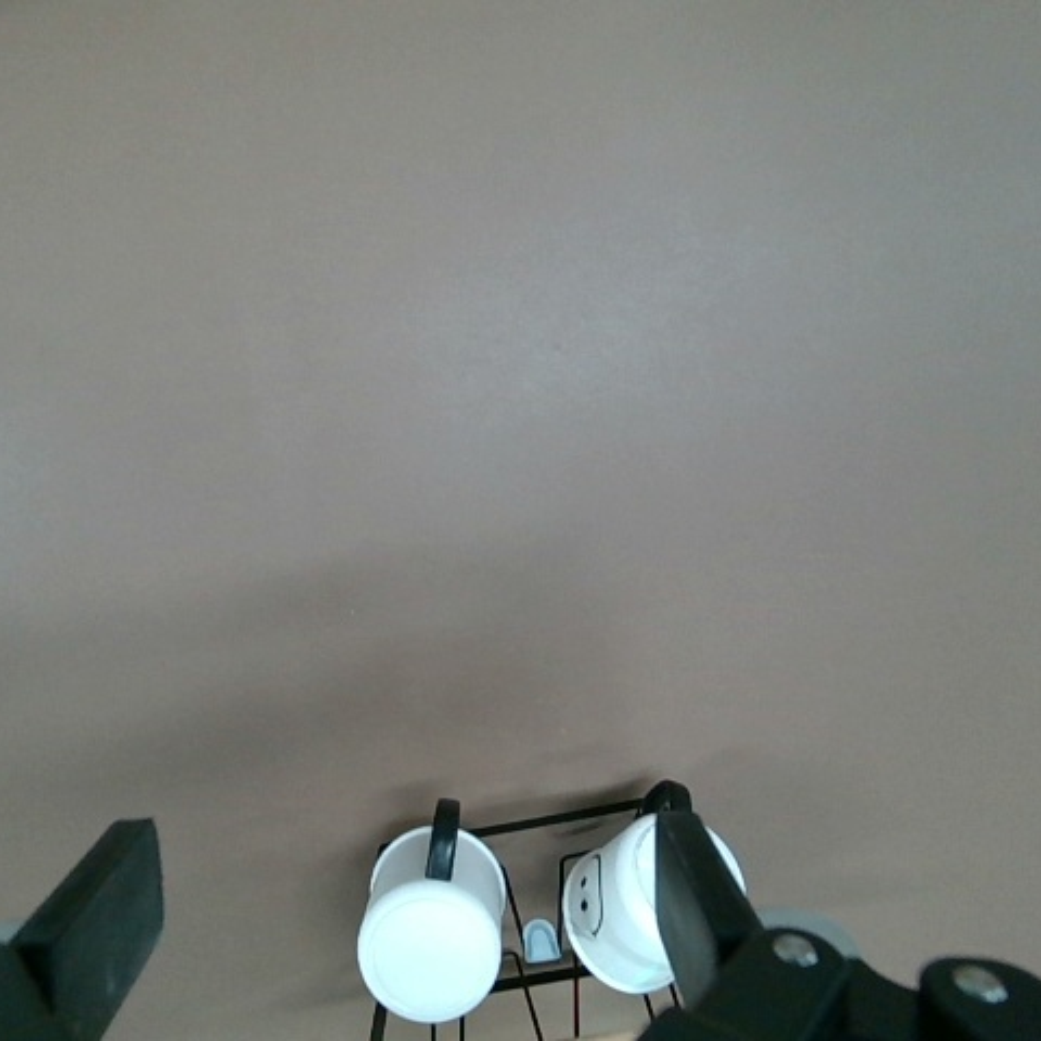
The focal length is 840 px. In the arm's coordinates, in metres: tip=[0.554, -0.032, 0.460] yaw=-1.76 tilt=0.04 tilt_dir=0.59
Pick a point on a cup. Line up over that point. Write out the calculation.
Cup: at (439, 890)
Where the gripper would land: (461, 549)
Gap right in the image ≈ -0.014 m
Gap up in the image ≈ -0.195 m
Image right, in the arm's axes = (cos(yaw), sin(yaw)) = (cos(-1.76), sin(-1.76)) = (-0.188, -0.982)
Image up, in the arm's axes = (-sin(yaw), cos(yaw)) = (0.982, -0.188)
Move = gap right · image right + gap up · image up = -0.014 · (-0.188, -0.982) + (-0.195) · (0.982, -0.188) = (-0.189, 0.050) m
New position = tip + move = (0.554, -0.032) + (-0.189, 0.050) = (0.365, 0.018) m
Distance to move = √((-0.189)² + 0.050²) = 0.196 m
Lined up before the move (within 0.02 m)? 0.196 ≥ 0.02, so no
